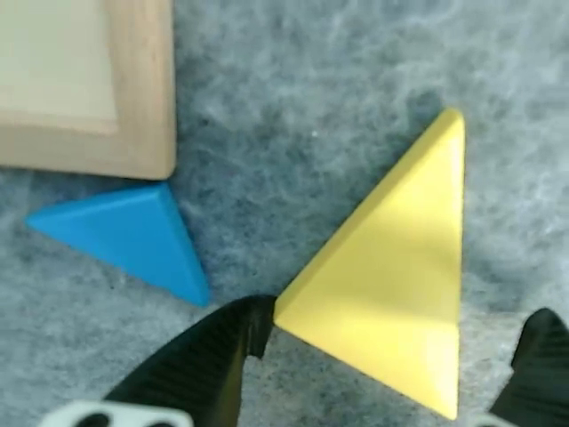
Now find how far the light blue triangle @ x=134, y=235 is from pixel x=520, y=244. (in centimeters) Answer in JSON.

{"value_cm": 9.9}

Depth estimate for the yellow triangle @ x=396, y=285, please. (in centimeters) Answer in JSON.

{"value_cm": 10.1}

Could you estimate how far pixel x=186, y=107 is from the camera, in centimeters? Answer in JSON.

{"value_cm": 8.7}

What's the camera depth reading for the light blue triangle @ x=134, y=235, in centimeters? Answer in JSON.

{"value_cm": 9.5}

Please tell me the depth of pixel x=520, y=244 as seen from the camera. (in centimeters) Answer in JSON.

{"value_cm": 10.7}

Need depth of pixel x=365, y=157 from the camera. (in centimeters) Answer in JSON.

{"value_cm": 9.4}

